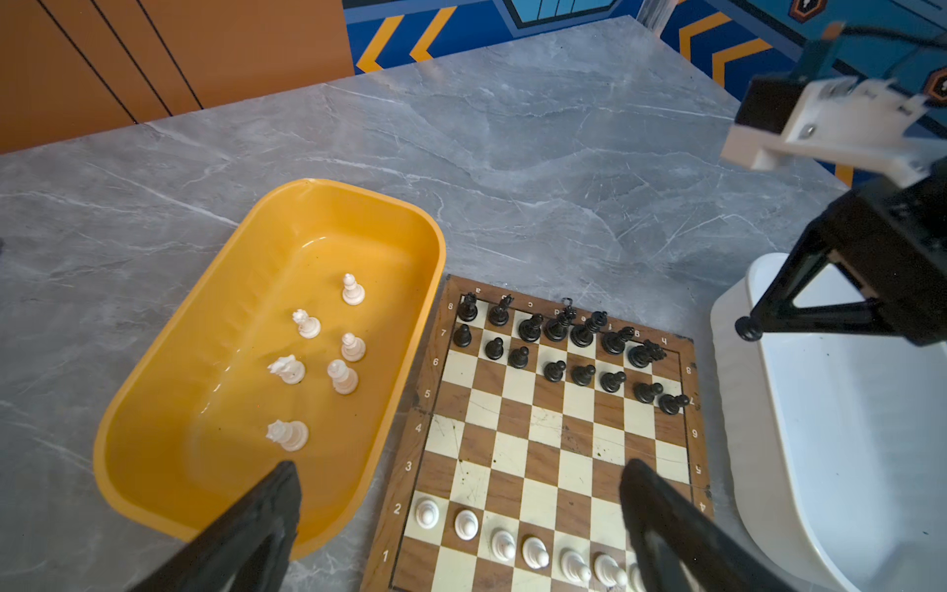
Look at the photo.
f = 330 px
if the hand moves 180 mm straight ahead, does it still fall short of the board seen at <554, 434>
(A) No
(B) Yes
(A) No

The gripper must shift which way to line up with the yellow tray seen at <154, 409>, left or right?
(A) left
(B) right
(A) left

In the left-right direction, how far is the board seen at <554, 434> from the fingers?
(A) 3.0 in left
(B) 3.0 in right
(B) 3.0 in right

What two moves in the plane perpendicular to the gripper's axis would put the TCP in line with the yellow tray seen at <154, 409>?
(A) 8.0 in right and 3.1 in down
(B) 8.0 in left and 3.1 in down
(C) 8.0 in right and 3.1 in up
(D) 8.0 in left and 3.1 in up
(B) 8.0 in left and 3.1 in down

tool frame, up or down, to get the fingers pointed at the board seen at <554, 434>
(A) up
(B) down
(B) down

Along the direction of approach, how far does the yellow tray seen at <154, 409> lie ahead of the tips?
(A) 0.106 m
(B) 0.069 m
(A) 0.106 m

